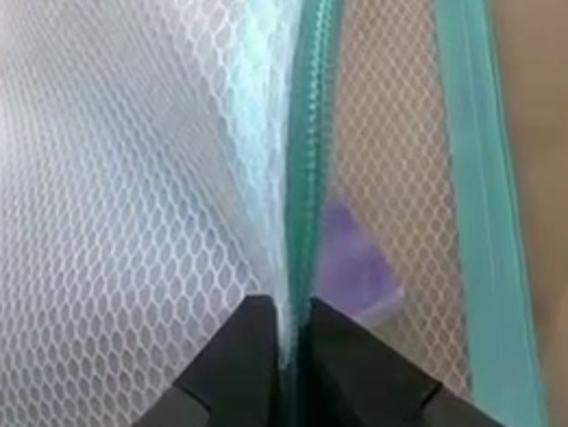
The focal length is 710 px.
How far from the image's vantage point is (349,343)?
0.086 metres

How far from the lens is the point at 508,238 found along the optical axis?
0.644 feet

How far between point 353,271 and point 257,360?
12.0 centimetres

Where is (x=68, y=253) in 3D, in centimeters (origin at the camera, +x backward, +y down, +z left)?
(-17.6, 1.0, 5.5)

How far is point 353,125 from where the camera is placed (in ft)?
0.701

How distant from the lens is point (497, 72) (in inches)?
8.35

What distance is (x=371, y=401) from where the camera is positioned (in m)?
0.071

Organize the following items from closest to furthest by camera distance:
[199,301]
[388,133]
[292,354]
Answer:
[292,354] → [199,301] → [388,133]

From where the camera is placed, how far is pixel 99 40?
185mm

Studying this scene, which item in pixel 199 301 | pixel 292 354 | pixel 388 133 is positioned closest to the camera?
pixel 292 354

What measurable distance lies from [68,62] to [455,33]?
0.383ft

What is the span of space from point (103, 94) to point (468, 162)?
0.104 meters

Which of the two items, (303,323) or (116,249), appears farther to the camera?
(116,249)

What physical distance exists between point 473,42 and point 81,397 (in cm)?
15.2

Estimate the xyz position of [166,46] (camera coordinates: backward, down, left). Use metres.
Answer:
(-0.168, -0.040, 0.029)

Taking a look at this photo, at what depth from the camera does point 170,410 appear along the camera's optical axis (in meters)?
0.067

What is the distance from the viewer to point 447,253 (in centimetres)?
19.8

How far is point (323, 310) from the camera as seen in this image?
9.8 cm

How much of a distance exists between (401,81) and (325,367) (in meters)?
0.152

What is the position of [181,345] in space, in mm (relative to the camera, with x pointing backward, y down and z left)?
(-157, 29, 23)

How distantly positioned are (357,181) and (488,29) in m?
0.062

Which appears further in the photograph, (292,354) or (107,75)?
(107,75)
